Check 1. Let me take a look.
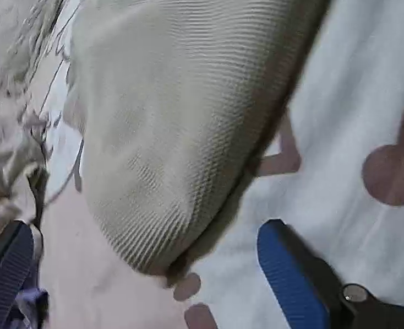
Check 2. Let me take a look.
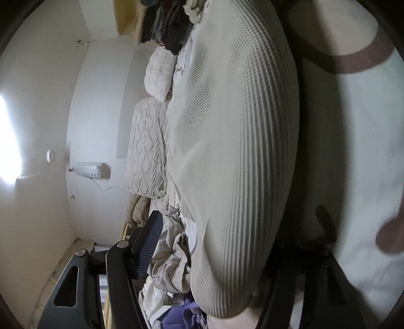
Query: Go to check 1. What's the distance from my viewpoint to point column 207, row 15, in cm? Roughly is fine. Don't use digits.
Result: Fourteen centimetres
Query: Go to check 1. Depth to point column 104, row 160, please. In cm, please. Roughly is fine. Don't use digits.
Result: Eighteen centimetres
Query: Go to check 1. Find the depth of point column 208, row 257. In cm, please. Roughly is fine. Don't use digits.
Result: Thirteen centimetres
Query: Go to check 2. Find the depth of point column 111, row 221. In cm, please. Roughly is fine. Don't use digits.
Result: One hundred twenty-six centimetres
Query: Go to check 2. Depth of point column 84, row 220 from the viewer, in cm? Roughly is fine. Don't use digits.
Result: One hundred seventeen centimetres
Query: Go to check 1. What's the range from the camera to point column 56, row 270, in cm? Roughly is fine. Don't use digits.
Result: Twenty-six centimetres
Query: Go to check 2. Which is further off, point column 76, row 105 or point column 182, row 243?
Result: Point column 76, row 105
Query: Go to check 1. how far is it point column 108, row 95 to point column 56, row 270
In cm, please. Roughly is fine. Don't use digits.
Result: Sixteen centimetres
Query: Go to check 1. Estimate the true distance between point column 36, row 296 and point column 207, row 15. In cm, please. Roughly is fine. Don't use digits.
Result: Twenty-five centimetres
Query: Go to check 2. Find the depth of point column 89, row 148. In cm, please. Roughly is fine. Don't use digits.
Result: One hundred thirteen centimetres
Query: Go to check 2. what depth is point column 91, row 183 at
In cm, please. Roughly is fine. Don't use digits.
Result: One hundred seventeen centimetres
